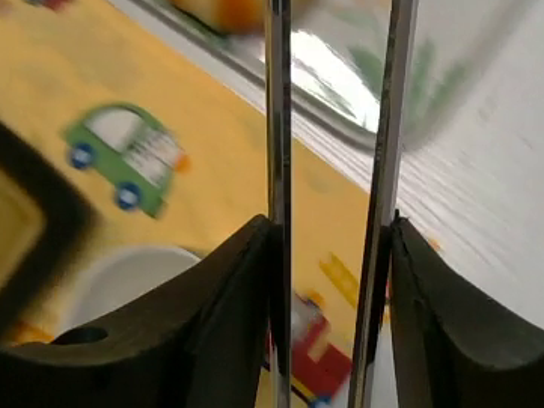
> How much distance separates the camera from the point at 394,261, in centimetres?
It's 13.5cm away.
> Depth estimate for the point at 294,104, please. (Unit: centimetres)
Looks like 38.5cm.
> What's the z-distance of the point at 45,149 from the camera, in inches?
16.3in or so.
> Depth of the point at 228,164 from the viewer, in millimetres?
The point at 228,164 sits about 390mm away.
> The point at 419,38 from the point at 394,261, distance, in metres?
Around 0.275m, point to point.
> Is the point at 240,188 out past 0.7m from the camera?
no
